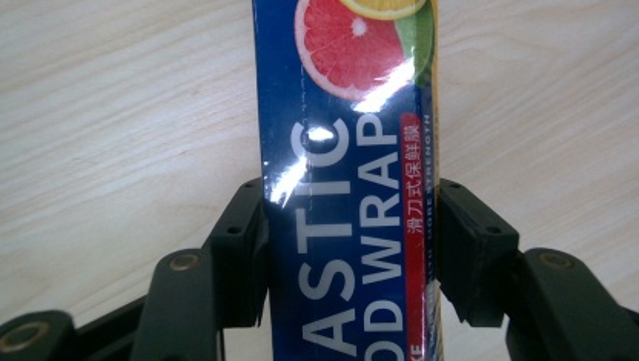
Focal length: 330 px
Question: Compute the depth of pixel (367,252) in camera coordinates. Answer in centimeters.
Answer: approx. 8.3 centimeters

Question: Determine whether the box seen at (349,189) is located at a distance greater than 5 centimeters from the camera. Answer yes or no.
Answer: yes

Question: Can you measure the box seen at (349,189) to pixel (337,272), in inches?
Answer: approx. 0.8 inches

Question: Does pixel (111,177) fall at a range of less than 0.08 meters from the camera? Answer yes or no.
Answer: no

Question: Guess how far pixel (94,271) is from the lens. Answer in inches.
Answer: approx. 5.8 inches

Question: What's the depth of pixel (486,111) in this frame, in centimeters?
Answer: approx. 16.1 centimeters

